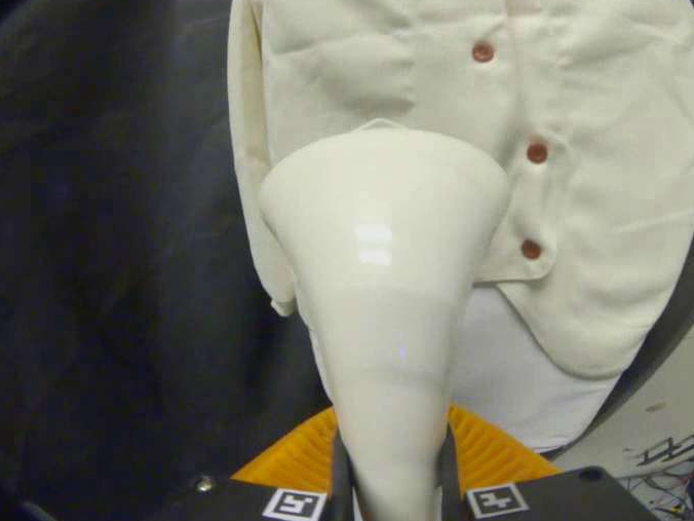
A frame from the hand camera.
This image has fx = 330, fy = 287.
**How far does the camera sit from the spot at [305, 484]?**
0.077 m

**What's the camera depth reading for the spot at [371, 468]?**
0.093 m

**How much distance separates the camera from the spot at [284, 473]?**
0.082 m

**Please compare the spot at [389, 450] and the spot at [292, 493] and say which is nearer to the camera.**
the spot at [292, 493]

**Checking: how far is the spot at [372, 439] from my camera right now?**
0.095 m

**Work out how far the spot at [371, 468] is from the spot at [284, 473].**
0.031 m

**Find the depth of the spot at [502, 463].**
0.076 m

